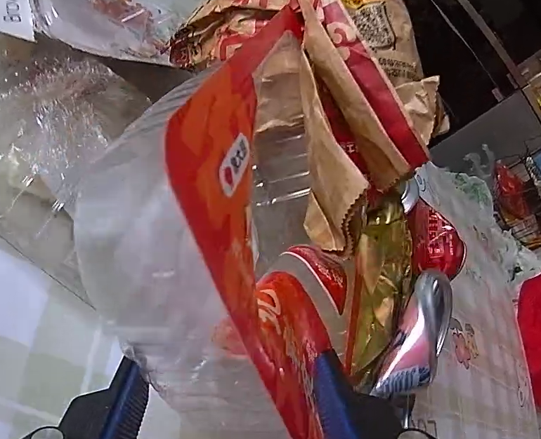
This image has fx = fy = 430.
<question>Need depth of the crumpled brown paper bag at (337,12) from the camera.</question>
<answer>Around 14.4 centimetres</answer>
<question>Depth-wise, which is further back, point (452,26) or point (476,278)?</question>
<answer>Point (452,26)</answer>
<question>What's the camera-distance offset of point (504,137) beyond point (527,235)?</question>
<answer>Around 39.2 centimetres</answer>
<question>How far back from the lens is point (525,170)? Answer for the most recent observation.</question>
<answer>Around 160.2 centimetres</answer>
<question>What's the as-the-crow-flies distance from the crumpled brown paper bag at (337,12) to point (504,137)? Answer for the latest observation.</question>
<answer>Around 213.8 centimetres</answer>
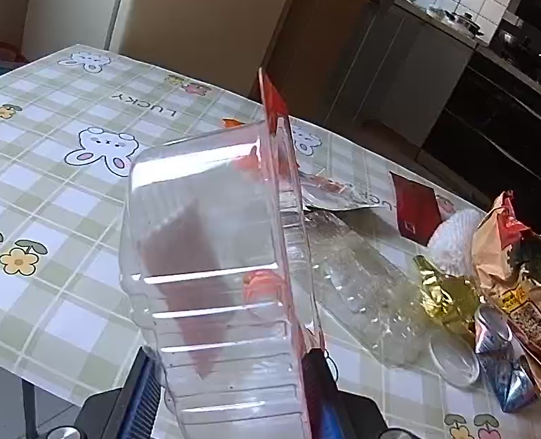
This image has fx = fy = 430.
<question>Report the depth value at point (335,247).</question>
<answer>Around 41.8 centimetres</answer>
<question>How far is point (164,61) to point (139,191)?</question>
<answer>Around 82.3 centimetres</answer>
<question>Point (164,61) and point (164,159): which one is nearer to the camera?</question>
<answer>Point (164,159)</answer>
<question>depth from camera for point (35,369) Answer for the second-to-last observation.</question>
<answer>Around 12.8 centimetres</answer>
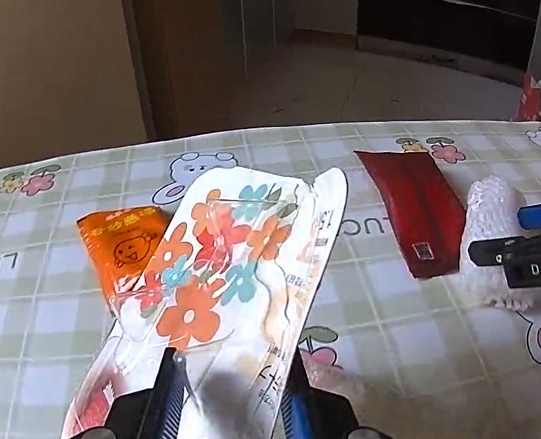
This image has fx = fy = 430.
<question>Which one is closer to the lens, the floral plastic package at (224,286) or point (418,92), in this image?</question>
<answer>The floral plastic package at (224,286)</answer>
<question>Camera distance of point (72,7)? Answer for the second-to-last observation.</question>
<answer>Around 79.5 centimetres</answer>
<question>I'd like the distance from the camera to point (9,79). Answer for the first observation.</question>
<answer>Around 15.4 centimetres</answer>
